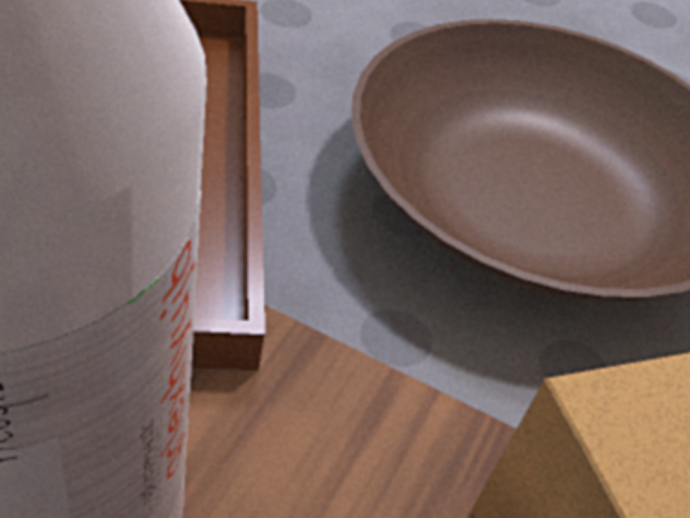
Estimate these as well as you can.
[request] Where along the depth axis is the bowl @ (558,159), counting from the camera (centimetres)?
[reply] Approximately 36.0 cm
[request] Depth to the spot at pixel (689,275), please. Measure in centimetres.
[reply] Approximately 29.9 cm
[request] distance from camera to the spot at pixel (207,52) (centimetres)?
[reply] Approximately 37.1 cm
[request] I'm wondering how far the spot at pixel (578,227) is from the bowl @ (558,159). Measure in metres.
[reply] Approximately 0.038 m
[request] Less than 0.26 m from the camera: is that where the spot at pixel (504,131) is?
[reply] No
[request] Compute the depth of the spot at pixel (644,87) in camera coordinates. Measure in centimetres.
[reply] Approximately 36.9 cm
